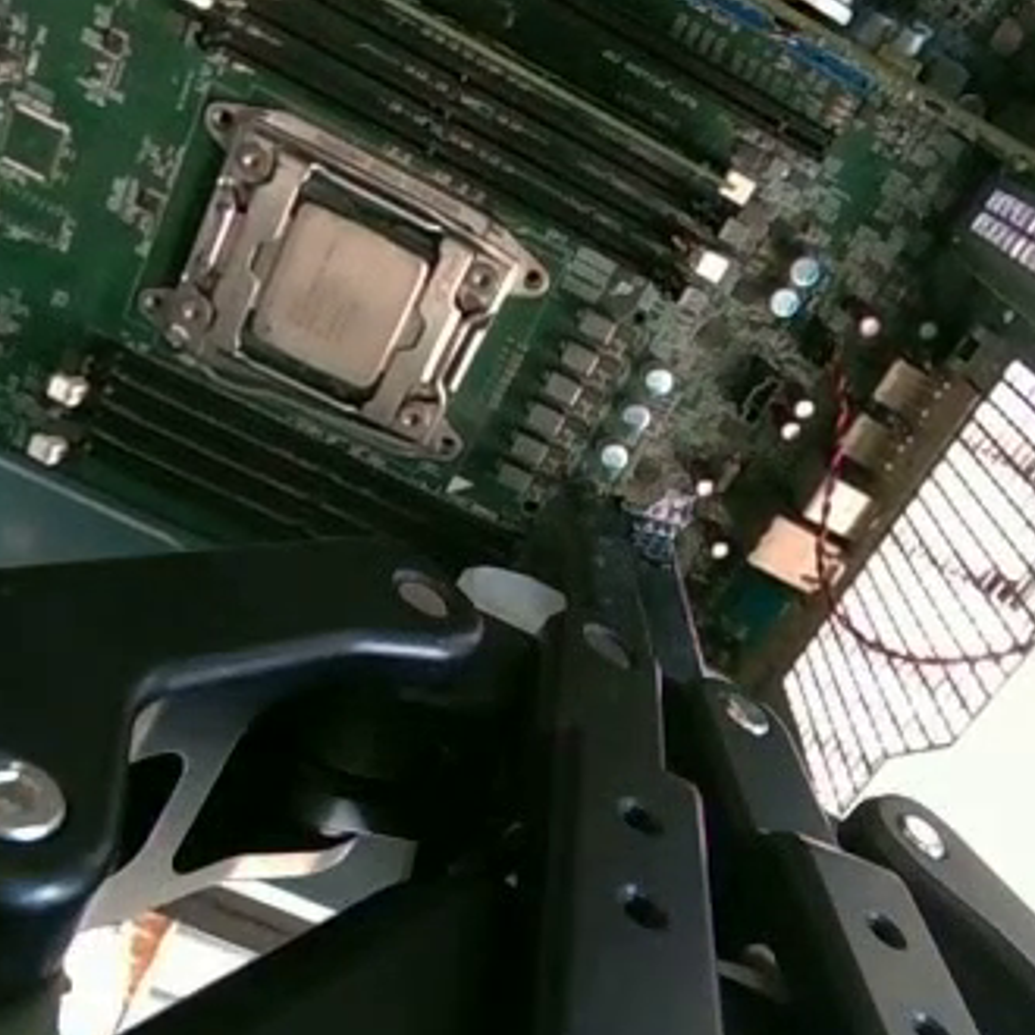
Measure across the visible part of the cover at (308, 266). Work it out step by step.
Physical span: about 8.6 cm
Edges: (200, 217), (482, 347)
Span in the image = sqrt((482 - 200)^2 + (347 - 217)^2) = 311 px
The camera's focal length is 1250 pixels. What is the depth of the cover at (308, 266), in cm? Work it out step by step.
Distance from the camera = focal length * physical span / span in the image = 1250 * 8.6 / 311 = 34.6 cm
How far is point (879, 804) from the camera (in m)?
0.12
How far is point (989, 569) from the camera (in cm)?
27.9
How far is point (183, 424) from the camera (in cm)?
37.5
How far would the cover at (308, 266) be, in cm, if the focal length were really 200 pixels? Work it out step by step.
Distance from the camera = focal length * physical span / span in the image = 200 * 8.6 / 311 = 5.5 cm
